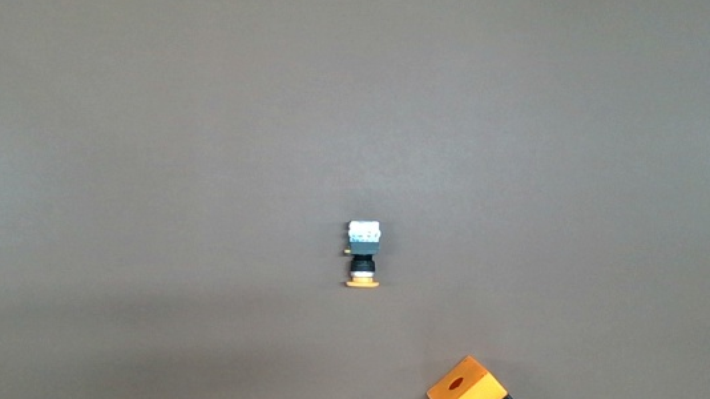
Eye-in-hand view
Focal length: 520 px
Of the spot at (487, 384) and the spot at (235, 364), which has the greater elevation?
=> The spot at (487, 384).
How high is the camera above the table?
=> 61.7 cm.
